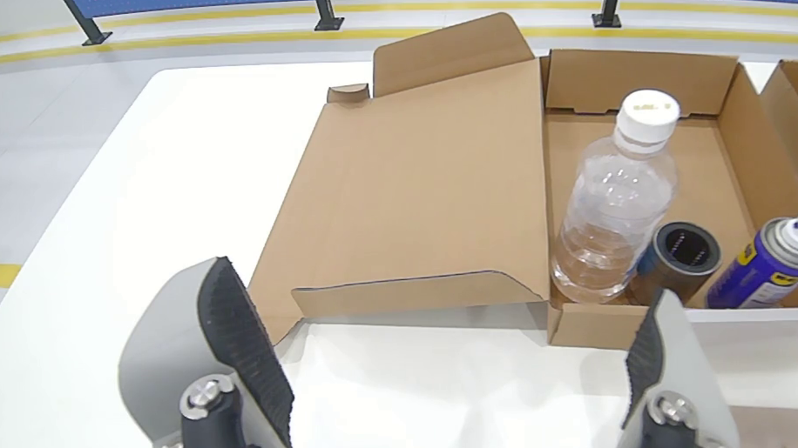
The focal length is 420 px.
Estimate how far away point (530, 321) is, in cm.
35.9
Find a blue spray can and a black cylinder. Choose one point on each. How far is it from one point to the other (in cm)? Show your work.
Blue spray can: at (768, 265), depth ≈ 28.3 cm
Black cylinder: at (685, 251), depth ≈ 32.2 cm
Gap across the image ≈ 4.1 cm
Depth gap = 32.2 - 28.3 = 3.9 cm
Straight-line distance = √(gap across the image² + depth gap²) = √(4.1² + 3.9²) = 5.7 cm
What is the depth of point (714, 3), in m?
2.037
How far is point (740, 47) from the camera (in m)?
1.958
